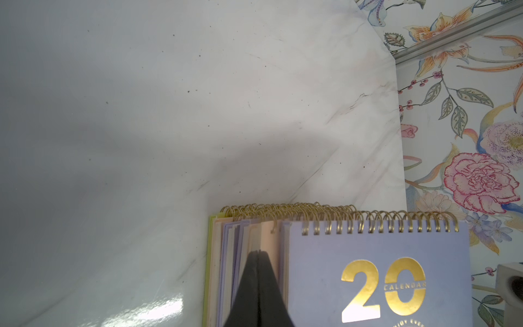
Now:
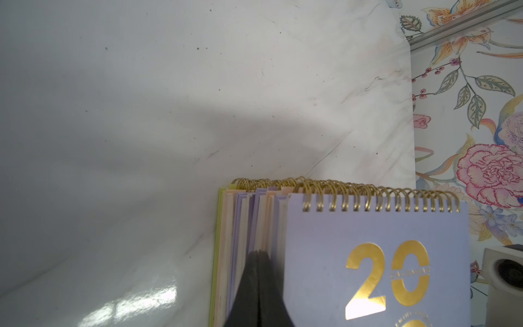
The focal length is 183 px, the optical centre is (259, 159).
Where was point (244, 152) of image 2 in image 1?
[232, 180]
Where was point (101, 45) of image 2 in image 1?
[101, 100]
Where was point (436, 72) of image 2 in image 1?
[421, 84]
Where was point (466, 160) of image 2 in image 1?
[452, 169]
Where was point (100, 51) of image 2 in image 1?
[101, 105]
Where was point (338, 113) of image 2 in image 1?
[324, 133]
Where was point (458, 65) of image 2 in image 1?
[441, 78]
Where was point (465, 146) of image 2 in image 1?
[450, 154]
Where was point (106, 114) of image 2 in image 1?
[106, 160]
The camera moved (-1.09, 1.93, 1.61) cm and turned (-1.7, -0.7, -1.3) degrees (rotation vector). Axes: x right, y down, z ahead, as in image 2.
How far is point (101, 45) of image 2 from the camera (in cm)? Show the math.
Match in image 1: (101, 100)
Lens distortion: small, but non-square pixels can throw off triangulation
Estimated depth ≈ 10.7 cm
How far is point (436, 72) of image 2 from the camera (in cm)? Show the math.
Match in image 1: (421, 84)
Lens distortion: small
With the camera's turn undone = (421, 84) rotated by (1.7, 0.7, 1.3) degrees = (429, 81)
Shift in y = 81 − 72 = 9 px, too small to triangulate
Estimated depth ≈ 59.5 cm
